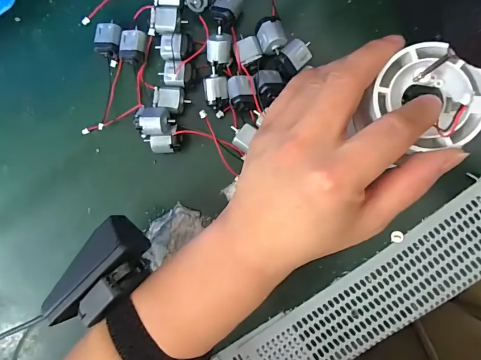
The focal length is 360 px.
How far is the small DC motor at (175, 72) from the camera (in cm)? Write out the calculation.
Endpoints: (158, 74), (192, 74)
Physical size ≈ 2.6 cm
Size in the image = 192 - 158 = 34 px
Depth = focal length * physical size / size in the image = 360 * 2.6 / 34 = 27.5 cm
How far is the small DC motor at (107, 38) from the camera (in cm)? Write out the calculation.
Endpoints: (107, 22), (107, 58)
Physical size ≈ 2.7 cm
Size in the image = 58 - 22 = 36 px
Depth = focal length * physical size / size in the image = 360 * 2.7 / 36 = 27.0 cm
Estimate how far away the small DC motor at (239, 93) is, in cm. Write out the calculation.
Endpoints: (240, 75), (240, 111)
Physical size ≈ 2.5 cm
Size in the image = 111 - 75 = 36 px
Depth = focal length * physical size / size in the image = 360 * 2.5 / 36 = 25.0 cm
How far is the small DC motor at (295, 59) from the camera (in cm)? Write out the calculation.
Endpoints: (279, 70), (309, 42)
Physical size ≈ 3.0 cm
Size in the image = sqrt((309 - 279)^2 + (70 - 42)^2) = 41 px
Depth = focal length * physical size / size in the image = 360 * 3.0 / 41 = 26.3 cm
